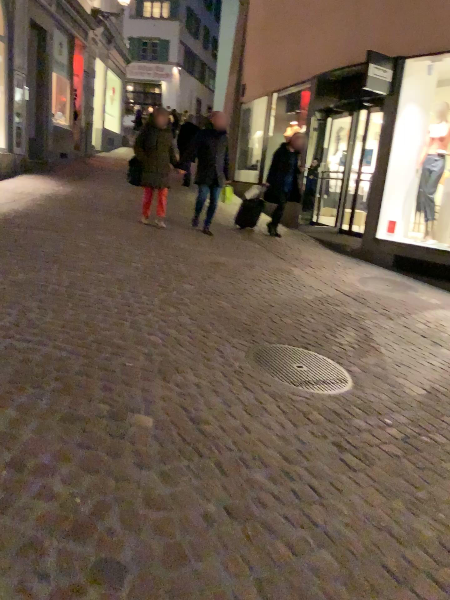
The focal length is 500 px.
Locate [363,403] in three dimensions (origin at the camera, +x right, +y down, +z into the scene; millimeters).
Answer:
(825, 650, 2936)

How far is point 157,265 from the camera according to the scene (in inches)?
193

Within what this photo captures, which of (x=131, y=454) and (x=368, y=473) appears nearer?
(x=131, y=454)

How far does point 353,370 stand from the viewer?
3.41m

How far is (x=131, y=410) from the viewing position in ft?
7.54

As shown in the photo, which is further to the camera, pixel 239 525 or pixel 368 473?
pixel 368 473

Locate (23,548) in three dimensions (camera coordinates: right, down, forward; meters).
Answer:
(-0.59, 0.75, 1.45)

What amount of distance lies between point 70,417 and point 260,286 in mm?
3057

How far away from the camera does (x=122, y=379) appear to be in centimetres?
256

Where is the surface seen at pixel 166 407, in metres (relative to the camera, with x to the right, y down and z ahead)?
(-0.28, 0.55, 2.39)

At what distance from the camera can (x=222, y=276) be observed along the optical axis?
499 centimetres

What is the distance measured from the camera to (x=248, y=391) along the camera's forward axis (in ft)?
9.04

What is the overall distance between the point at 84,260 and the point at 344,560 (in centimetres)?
356

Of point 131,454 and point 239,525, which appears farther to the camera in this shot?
point 131,454

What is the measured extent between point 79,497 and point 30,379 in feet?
2.80

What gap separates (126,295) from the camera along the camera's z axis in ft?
12.7

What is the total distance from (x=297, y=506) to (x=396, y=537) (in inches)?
15.0

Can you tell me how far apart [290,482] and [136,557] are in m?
0.76

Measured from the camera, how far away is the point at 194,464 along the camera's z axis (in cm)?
201

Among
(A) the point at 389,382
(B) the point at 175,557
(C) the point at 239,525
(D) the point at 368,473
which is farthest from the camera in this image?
(A) the point at 389,382

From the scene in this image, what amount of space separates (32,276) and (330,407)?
2.47 metres

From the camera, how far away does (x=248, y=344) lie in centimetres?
344

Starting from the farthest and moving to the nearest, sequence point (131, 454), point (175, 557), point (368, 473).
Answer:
point (368, 473) > point (131, 454) > point (175, 557)
